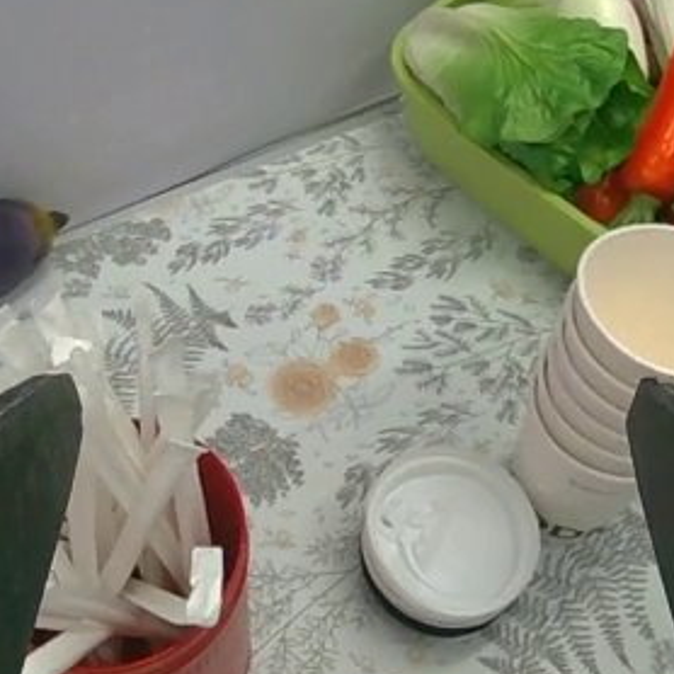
Query: If this photo were rotated 180 degrees, which side would the white lid at pixel [449, 527] be on, left or right?
Result: Left
Query: Should a rope on the white lid at pixel [449, 527] be pulled leftwards to centre it in the frame?
Result: Yes
